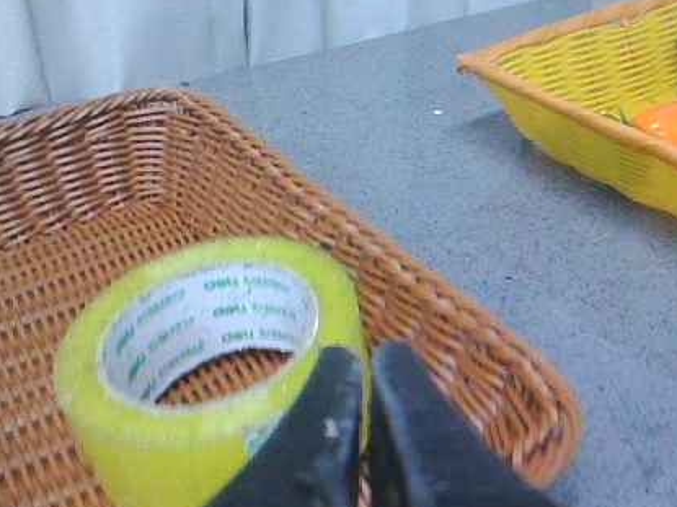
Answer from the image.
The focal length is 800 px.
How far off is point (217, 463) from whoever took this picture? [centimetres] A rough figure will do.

Close to 26 centimetres.

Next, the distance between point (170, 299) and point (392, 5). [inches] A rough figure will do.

Approximately 19 inches.

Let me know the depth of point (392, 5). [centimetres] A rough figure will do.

I'd estimate 73 centimetres.

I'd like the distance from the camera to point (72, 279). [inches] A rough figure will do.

16 inches.

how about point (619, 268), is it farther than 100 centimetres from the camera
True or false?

False

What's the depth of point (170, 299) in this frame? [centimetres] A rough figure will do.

That's 32 centimetres.

